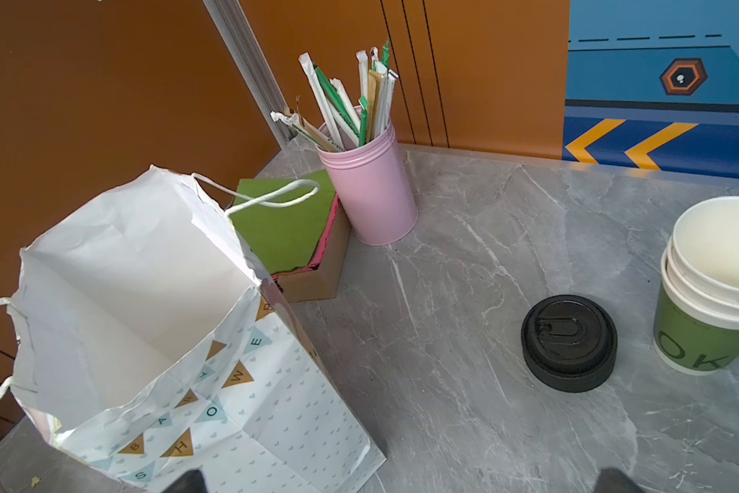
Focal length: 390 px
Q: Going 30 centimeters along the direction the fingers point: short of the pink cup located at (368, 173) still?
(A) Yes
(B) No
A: A
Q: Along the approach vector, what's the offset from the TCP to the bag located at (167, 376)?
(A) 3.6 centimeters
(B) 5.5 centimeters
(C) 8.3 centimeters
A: C
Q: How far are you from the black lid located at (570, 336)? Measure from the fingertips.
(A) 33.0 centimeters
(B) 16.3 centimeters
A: A
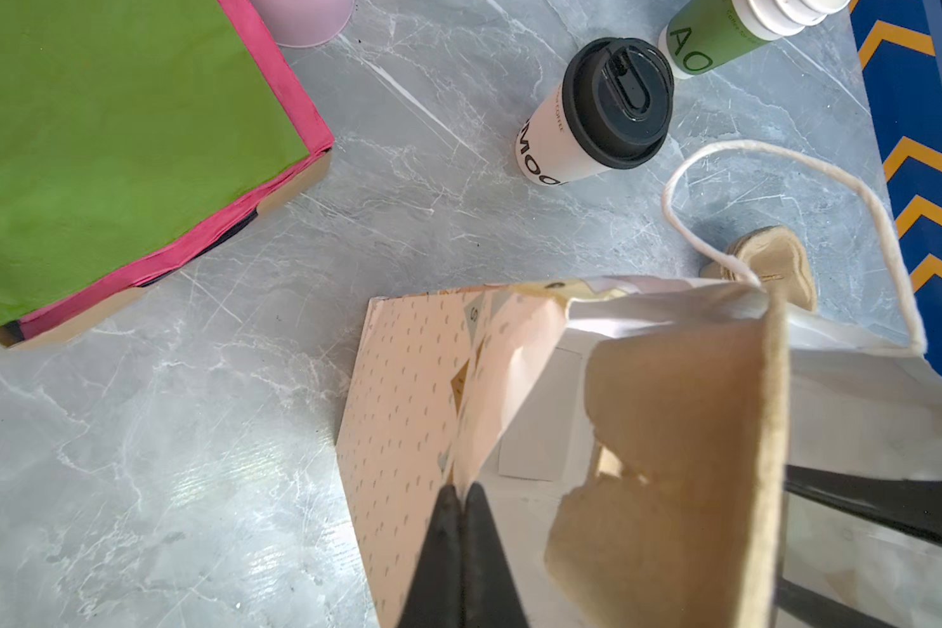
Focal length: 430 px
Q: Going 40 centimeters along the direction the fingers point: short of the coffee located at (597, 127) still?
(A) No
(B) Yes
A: A
